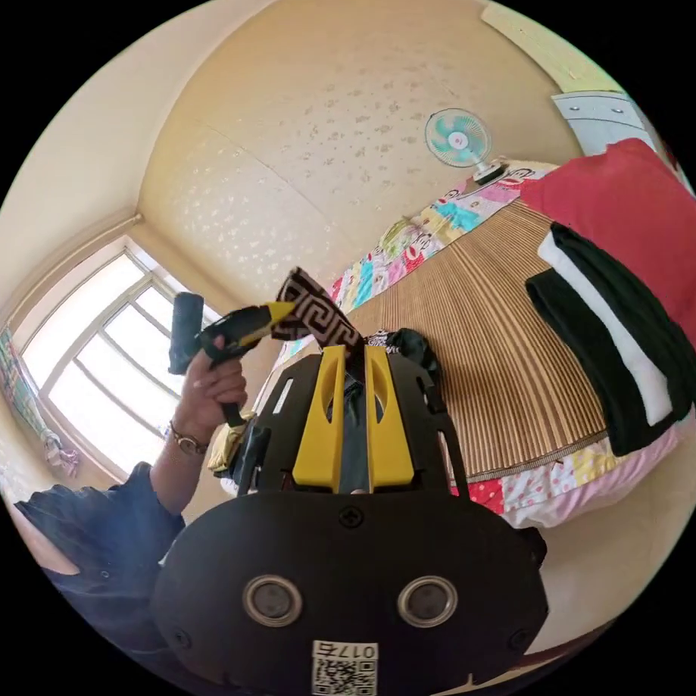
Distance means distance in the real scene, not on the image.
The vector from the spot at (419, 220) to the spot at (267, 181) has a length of 1.17 meters.
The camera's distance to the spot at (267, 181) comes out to 1.27 meters.
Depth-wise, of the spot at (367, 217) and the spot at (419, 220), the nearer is the spot at (419, 220).
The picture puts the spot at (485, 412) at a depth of 0.31 meters.
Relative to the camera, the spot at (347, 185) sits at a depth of 1.24 meters.
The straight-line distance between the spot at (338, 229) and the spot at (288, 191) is 0.49 meters.
